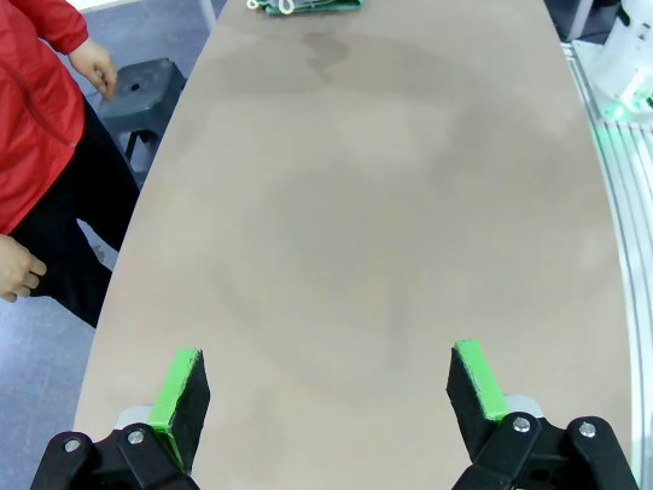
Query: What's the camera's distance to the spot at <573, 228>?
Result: 460 mm
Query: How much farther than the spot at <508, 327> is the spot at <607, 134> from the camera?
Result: 267 mm
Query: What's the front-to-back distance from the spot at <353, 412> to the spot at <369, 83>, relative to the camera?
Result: 190 mm
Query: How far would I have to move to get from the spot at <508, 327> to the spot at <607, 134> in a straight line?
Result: 521 mm
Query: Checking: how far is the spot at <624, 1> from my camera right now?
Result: 570 mm
